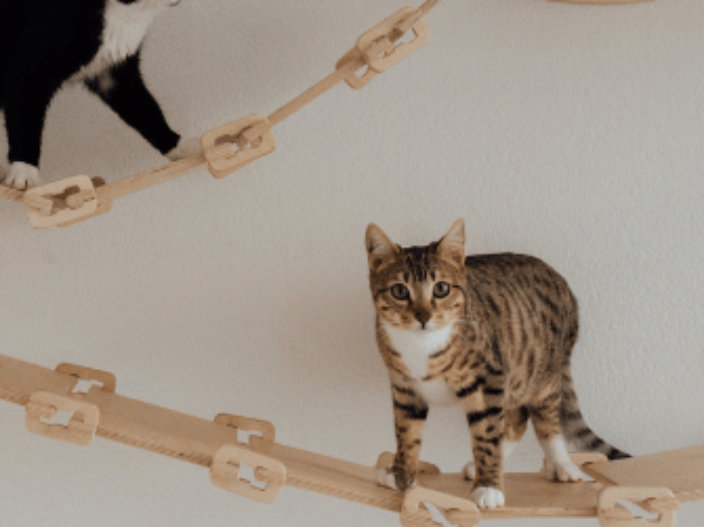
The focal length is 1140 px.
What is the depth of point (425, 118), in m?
1.274
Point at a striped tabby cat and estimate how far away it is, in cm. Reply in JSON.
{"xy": [478, 355], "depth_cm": 104.7}
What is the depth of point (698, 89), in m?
1.279
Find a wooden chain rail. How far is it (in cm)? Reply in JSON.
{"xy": [230, 437], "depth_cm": 112.4}
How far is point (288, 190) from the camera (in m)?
1.267
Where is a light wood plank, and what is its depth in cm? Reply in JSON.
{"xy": [700, 469], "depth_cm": 109.5}
